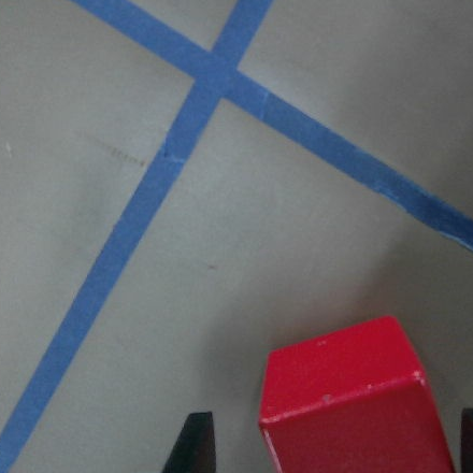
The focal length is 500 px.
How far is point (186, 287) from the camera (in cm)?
18.2
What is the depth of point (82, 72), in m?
0.167
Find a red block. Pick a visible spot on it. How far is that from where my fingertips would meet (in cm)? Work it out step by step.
Where the fingertips would meet: at (334, 430), depth ≈ 16.0 cm
Red block: at (352, 427), depth ≈ 13.9 cm
Ahead = object depth − fingertip depth = 13.9 − 16.0 = -2.1 cm
Right of the fingertips ≈ 0.3 cm
Down from the fingertips ≈ -0.9 cm
Straight-line distance = √(ahead² + right² + down²) = √((-2.1)² + 0.3² + (-0.9)²) = 2.3 cm
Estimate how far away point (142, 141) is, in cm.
17.1
